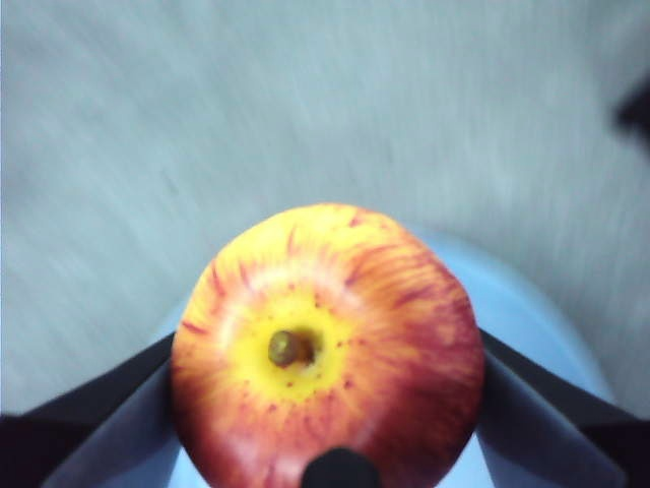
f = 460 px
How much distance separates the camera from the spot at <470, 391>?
8.8 centimetres
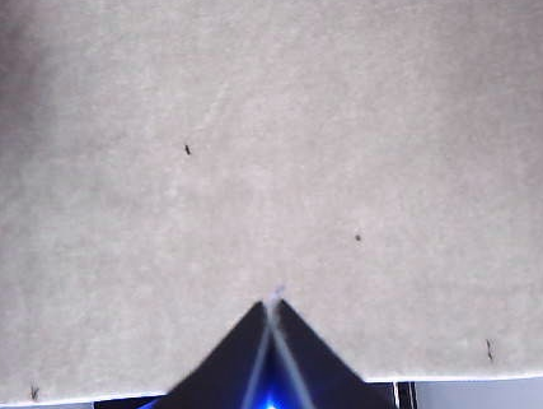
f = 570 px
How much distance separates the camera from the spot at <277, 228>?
29.9 centimetres
